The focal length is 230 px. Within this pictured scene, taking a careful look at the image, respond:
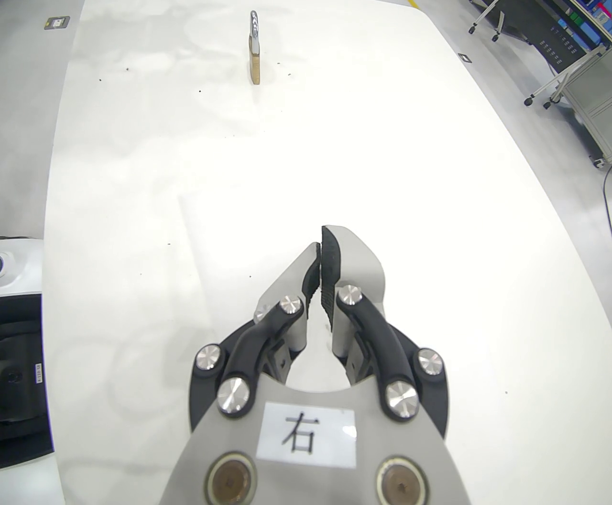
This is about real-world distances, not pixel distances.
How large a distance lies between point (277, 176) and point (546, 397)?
36.1 centimetres

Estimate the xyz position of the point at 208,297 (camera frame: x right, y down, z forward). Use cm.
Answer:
(-8.1, 4.6, 18.5)

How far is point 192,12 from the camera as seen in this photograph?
1.036ft

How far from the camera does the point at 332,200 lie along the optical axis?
23.8 centimetres

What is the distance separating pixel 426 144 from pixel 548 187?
6.771ft

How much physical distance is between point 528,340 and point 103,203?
44.8 cm

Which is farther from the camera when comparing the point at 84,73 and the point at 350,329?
the point at 84,73

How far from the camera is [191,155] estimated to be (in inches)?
8.99

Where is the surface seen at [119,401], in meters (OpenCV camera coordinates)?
(-0.136, 0.116, 0.150)

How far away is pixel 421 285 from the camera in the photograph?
8.78 inches

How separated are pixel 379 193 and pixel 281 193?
0.109 metres

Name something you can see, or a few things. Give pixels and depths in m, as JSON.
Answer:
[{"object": "bench", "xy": [382, 167], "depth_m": 0.267}, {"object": "lock", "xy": [254, 58], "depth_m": 0.258}]

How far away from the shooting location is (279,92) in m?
0.280

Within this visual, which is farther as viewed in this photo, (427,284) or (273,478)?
(427,284)

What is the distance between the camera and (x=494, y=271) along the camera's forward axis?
0.248 m

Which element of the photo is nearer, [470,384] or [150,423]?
[150,423]

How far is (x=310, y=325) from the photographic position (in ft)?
0.620

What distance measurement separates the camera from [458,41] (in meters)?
2.066
